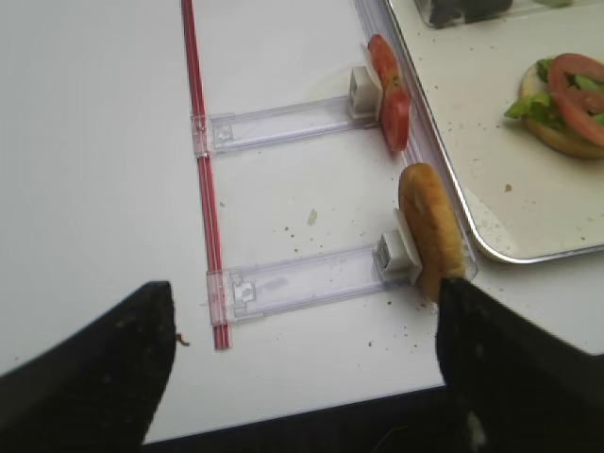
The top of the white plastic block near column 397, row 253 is 52mm above the table.
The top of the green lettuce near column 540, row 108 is 35mm above the table.
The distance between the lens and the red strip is 319mm.
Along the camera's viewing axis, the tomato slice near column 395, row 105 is 333mm out.
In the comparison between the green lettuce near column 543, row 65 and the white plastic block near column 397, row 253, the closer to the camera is the white plastic block.
